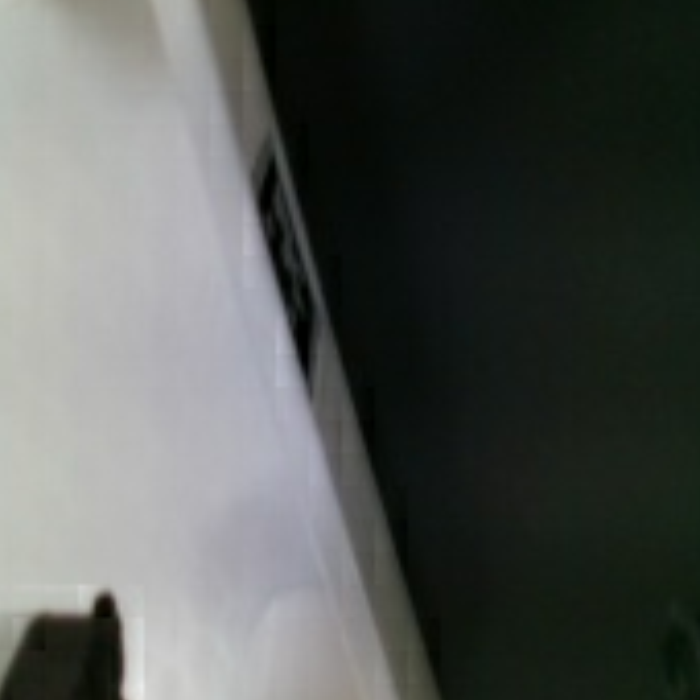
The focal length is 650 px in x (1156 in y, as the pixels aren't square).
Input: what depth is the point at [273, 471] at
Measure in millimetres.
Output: The camera is 144 millimetres from the point at [273, 471].
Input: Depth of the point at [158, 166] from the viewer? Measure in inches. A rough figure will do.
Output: Maybe 5 inches.
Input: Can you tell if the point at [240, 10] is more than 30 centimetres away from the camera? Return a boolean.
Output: false
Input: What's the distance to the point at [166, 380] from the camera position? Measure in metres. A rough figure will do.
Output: Roughly 0.14 metres from the viewpoint.
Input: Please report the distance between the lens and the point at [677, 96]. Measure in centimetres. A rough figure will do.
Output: Maybe 13 centimetres.
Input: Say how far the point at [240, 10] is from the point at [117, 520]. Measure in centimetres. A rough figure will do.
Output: I get 7 centimetres.
